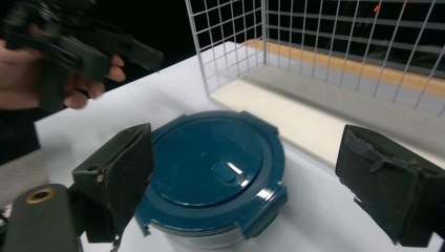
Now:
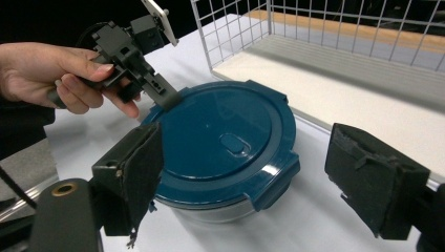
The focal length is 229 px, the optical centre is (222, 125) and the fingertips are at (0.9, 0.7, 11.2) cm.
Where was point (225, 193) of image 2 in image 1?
[216, 220]
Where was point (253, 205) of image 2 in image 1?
[243, 233]
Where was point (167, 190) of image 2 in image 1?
[161, 215]
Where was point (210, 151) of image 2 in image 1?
[204, 179]
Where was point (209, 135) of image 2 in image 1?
[203, 164]
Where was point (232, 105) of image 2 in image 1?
[227, 134]
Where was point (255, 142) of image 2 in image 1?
[247, 171]
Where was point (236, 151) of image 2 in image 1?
[229, 180]
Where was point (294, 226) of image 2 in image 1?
out of view
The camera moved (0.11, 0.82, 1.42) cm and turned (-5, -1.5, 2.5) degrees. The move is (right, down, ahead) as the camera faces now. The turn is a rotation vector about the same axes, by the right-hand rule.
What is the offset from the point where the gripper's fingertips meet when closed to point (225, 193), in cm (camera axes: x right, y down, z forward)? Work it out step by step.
Same point in image 1: (216, 220)
Lens distortion: small
Without the rotation = (216, 220) rotated by (5, 1.5, -2.5) degrees = (226, 197)
Parallax in y = 197 - 193 = 4 px, too small to triangulate
Depth by eye ≈ 15.4 cm
Right of the camera = (x - centre x) * depth / focal length = (225 - 222) * 15.4 / 229 = 0.2 cm
Down from the camera = (y - centre y) * depth / focal length = (193 - 125) * 15.4 / 229 = 4.6 cm
From the fingertips = (right, down, depth) - fingertips = (0.2, 4.6, 15.4) - (0.9, 0.7, 11.2) = (-0.7, 3.9, 4.2) cm
Between the fingers? no
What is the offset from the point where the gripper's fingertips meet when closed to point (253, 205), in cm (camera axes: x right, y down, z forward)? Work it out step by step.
Same point in image 1: (243, 233)
Lens distortion: small
Without the rotation = (243, 233) rotated by (5, 1.5, -2.5) degrees = (252, 209)
Parallax in y = 209 - 205 = 4 px, too small to triangulate
Depth by eye ≈ 14.8 cm
Right of the camera = (x - centre x) * depth / focal length = (253 - 222) * 14.8 / 229 = 2.0 cm
Down from the camera = (y - centre y) * depth / focal length = (205 - 125) * 14.8 / 229 = 5.2 cm
From the fingertips = (right, down, depth) - fingertips = (2.0, 5.2, 14.8) - (0.9, 0.7, 11.2) = (1.1, 4.5, 3.6) cm
Between the fingers? no
